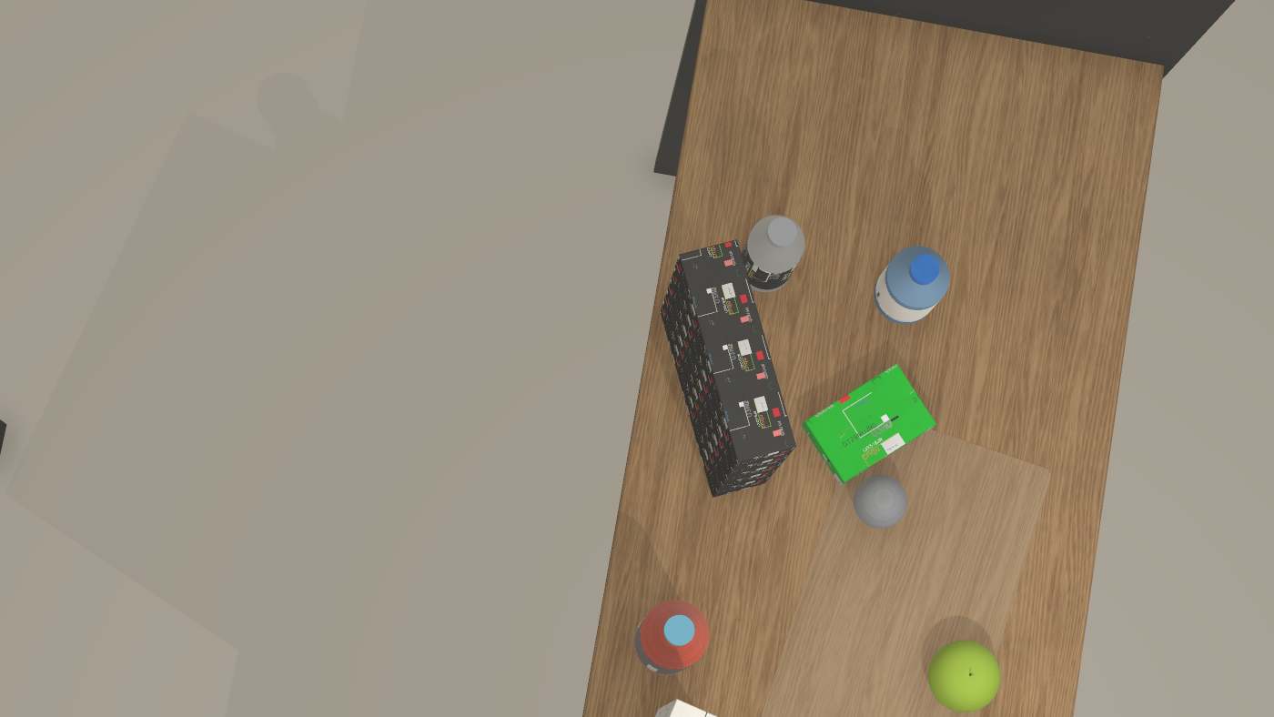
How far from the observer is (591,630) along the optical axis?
3.613 metres

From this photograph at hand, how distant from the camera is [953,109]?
2.850m

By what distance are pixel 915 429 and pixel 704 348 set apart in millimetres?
358

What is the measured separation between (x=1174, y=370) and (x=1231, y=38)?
0.509 metres

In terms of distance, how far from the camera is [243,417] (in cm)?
363.7

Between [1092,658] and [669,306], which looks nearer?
[669,306]

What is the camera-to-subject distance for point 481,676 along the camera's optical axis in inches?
141.49

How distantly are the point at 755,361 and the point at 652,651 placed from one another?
321 mm

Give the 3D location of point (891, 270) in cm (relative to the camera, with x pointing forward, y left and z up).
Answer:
(271.1, -26.7, 9.2)

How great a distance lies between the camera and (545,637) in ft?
11.836

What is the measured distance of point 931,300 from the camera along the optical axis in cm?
270.7

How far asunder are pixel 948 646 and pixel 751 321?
17.76 inches

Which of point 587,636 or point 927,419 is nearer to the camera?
point 927,419

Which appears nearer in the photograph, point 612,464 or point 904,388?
point 904,388

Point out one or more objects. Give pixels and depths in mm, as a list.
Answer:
- box (725,369): 2484 mm

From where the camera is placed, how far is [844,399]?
275.5 cm

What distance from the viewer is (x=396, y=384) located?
3657mm

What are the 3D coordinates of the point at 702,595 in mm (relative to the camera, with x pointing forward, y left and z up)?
(2745, -70, -252)
